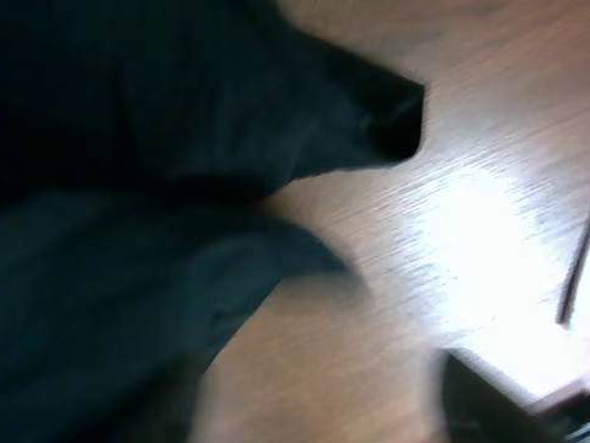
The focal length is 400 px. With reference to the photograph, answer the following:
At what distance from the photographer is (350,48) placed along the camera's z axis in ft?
0.66

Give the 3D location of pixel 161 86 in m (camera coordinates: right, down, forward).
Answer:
(-0.064, -0.065, 0.197)

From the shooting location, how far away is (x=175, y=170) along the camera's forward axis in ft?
0.69

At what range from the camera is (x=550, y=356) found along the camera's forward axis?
0.975 feet

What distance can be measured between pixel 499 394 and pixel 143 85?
19.3cm

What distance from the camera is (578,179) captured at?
9.66 inches

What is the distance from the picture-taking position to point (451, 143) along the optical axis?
22.6 centimetres

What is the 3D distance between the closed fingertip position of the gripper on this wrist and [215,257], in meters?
0.14

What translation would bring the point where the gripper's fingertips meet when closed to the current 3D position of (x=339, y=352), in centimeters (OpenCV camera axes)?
(2.5, 5.3, 17.2)

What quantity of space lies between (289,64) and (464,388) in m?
0.17

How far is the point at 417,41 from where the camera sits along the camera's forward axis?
0.668ft

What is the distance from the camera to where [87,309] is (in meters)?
0.23

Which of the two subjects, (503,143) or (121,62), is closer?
(121,62)

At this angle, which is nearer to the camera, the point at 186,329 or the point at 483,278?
the point at 186,329

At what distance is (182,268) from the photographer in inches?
8.77

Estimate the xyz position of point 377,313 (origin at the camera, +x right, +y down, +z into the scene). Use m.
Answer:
(0.055, 0.060, 0.260)

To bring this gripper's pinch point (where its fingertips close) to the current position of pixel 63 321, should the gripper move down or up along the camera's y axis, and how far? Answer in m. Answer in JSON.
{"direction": "down", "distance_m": 0.021}

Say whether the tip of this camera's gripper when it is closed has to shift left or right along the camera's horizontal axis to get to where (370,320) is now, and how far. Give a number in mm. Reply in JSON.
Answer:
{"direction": "right", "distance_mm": 45}

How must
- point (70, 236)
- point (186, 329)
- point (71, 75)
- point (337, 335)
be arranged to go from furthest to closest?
point (337, 335) → point (186, 329) → point (70, 236) → point (71, 75)

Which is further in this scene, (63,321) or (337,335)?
(337,335)

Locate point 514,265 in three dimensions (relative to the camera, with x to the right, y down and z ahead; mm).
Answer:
(149, 30, 262)

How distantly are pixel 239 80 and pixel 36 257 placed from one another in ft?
0.46

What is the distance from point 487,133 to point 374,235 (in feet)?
0.29

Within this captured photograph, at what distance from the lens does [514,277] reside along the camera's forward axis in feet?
0.87

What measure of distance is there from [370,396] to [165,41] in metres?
0.26

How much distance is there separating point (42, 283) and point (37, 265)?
0.01m

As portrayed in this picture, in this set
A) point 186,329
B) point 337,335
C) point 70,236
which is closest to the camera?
point 70,236
